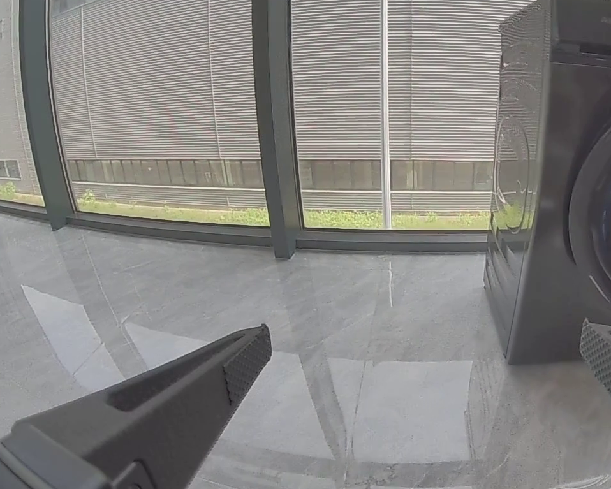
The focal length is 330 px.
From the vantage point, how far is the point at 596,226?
44.0cm

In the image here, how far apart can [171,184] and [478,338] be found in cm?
141.2

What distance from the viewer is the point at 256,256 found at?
1402 millimetres

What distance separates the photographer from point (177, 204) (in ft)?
5.285

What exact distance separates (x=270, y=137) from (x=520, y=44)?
2.787ft

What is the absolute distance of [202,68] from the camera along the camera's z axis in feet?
4.064

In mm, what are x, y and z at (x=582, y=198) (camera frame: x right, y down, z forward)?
(463, -58, 430)

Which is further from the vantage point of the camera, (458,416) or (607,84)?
(458,416)

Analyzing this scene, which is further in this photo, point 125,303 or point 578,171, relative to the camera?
point 125,303

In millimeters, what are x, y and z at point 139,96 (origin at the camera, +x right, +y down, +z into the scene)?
(-785, -610, 1401)

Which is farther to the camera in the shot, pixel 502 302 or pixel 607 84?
pixel 502 302

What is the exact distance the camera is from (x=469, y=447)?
586mm

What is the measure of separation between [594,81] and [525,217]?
0.969 ft

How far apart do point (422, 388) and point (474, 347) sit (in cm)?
19.0

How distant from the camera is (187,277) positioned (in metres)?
1.315

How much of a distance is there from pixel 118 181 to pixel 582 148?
1915 mm

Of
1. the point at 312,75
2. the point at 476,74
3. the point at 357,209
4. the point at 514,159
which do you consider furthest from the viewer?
the point at 357,209

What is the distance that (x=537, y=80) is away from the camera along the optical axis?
1.378 feet

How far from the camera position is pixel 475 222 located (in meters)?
1.189

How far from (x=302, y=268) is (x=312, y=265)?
0.041 meters

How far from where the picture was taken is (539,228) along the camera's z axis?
51.3 cm

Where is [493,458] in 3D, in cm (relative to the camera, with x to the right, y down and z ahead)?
(32.5, 44.7, 54.8)

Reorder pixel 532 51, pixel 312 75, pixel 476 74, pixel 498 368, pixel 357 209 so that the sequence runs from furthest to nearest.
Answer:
pixel 357 209
pixel 312 75
pixel 476 74
pixel 498 368
pixel 532 51
